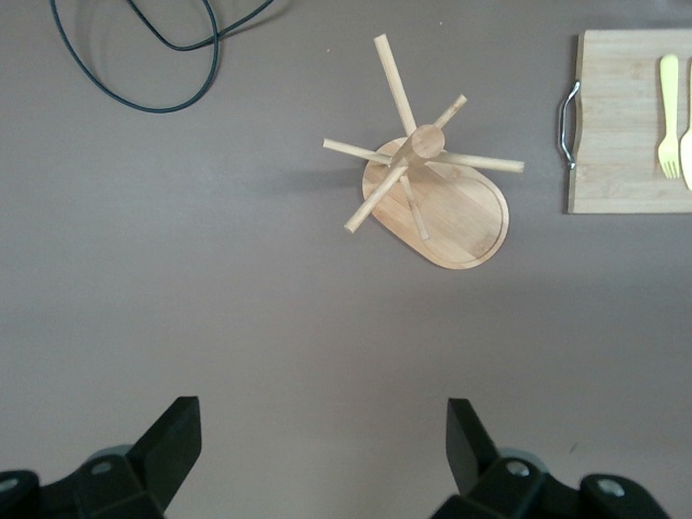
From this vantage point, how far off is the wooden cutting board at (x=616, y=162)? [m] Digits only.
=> 0.566
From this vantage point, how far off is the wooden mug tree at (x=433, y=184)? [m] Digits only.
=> 0.578
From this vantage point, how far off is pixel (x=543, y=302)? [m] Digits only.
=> 0.607
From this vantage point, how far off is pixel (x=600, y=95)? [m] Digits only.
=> 0.554
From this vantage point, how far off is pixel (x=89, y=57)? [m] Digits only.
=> 0.567
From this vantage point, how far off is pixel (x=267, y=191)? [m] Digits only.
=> 0.588
